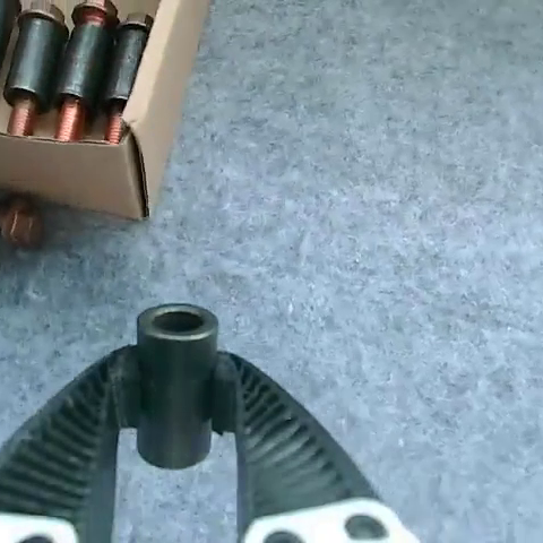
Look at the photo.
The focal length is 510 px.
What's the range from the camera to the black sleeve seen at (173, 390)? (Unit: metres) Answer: It's about 0.12 m away.
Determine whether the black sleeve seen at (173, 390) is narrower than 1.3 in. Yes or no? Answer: Yes.
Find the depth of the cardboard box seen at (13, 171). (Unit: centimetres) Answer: 17 cm from the camera.
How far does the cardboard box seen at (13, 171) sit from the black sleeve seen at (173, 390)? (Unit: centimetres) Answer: ~10 cm
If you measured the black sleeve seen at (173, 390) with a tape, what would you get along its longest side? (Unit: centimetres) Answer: Looks like 4 cm.
